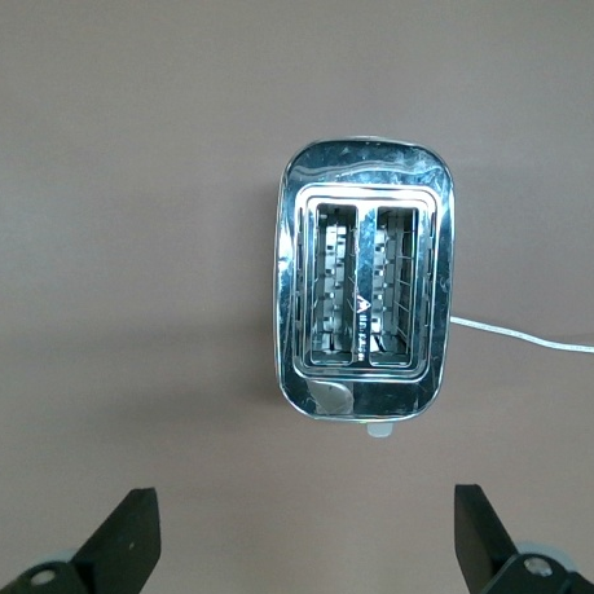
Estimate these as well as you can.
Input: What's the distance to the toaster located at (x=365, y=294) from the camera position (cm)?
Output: 44 centimetres.
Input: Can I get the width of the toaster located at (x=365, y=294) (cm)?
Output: 15 centimetres.
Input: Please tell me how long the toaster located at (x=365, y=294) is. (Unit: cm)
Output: 25 centimetres.
